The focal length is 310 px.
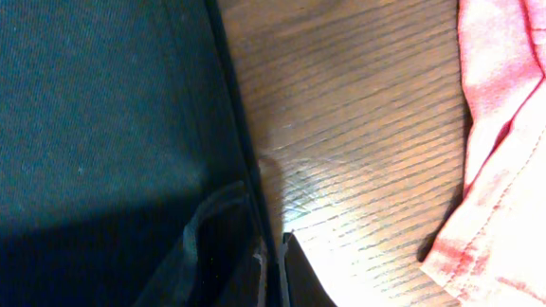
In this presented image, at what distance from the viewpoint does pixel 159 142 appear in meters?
0.120

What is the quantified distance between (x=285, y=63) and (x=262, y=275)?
77 mm

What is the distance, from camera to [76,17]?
0.107 m

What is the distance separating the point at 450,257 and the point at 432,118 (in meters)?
0.061

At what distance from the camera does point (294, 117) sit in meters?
0.121

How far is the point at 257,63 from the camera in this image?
0.378 feet

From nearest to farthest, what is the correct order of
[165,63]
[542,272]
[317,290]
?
[317,290]
[165,63]
[542,272]

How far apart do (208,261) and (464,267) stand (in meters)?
0.110

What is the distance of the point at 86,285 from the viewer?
0.134 metres

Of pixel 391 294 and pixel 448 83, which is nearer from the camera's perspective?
pixel 448 83

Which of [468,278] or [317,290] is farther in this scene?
[468,278]

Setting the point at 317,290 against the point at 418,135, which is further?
the point at 418,135

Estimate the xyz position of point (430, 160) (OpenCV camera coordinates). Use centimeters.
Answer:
(6.6, 0.3, 12.9)

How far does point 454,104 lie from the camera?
123 millimetres

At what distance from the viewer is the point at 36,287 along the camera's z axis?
13.3 centimetres

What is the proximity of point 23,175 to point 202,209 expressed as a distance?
2.84 inches

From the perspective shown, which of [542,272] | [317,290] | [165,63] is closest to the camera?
[317,290]

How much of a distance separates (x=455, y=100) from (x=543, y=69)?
0.031 m

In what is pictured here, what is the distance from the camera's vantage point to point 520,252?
0.445 feet

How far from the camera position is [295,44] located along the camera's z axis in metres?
0.114

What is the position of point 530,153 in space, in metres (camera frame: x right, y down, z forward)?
(0.104, 0.000, 0.123)

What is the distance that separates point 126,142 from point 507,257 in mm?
168

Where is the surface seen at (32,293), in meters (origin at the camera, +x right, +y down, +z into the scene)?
(-0.105, 0.061, 0.134)
